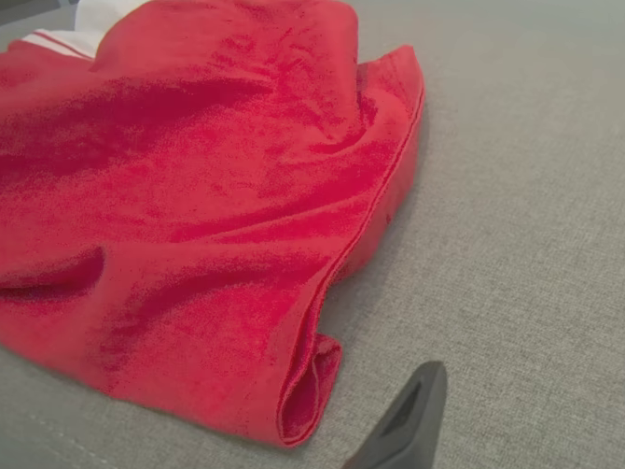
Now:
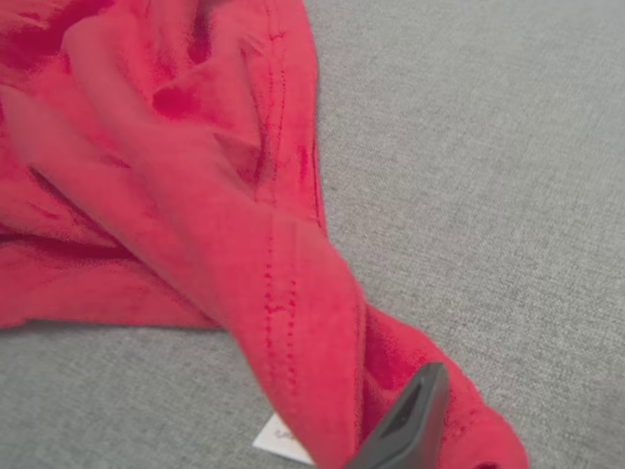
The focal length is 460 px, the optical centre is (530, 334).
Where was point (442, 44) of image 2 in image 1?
[544, 130]
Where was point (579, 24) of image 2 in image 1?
out of view
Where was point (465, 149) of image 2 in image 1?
[577, 211]
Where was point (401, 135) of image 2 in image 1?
[529, 198]
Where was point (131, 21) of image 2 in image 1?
[318, 98]
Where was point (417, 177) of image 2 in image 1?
[546, 228]
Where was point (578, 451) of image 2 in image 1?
out of view
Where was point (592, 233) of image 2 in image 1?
out of view
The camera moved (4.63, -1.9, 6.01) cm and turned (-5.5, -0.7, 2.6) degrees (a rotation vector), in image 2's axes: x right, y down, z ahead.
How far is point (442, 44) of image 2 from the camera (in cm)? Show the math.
In image 1: (544, 130)
Lens distortion: small
With the camera's turn undone = (544, 130) rotated by (5.5, 0.7, -2.6) degrees = (540, 74)
Shift in x = 540 - 442 = 98 px
Pixels from centre = 540 - 530 = 10 px
Depth = (focal length * move right - pixels from centre * move ahead) / shift = (460 * 4.63 - 10 * 6.01) / 98 = (2129.8 - 60.1) / 98 = 2069.7 / 98 = 21.1 cm
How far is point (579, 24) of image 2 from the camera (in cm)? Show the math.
In image 1: out of view, so can't triangulate
Estimated depth: about 22.6 cm
